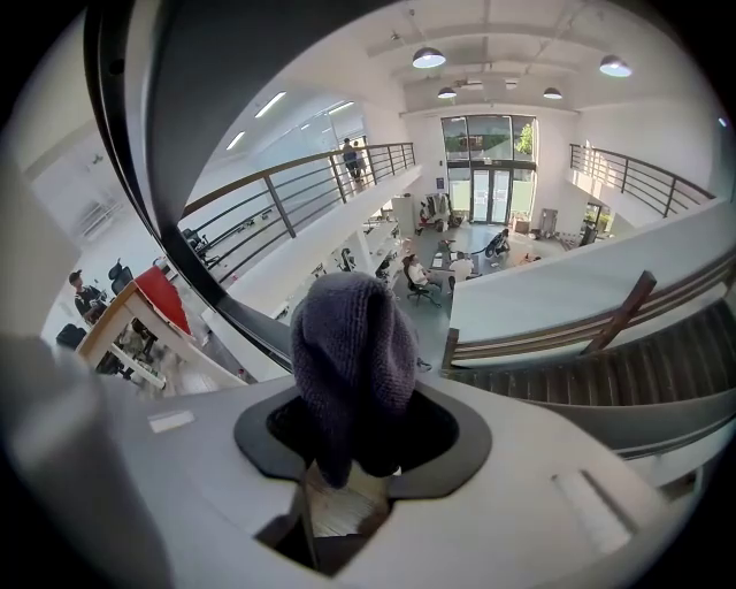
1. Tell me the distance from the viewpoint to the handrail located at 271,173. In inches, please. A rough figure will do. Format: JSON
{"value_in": 50}
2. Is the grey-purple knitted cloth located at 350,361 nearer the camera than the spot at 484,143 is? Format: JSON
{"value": true}
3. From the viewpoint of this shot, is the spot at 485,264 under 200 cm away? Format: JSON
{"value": false}
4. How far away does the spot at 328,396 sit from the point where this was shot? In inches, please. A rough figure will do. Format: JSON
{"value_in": 3}
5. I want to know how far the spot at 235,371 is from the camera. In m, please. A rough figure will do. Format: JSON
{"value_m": 0.66}
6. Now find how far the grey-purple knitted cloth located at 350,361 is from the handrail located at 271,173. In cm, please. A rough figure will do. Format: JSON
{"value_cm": 180}
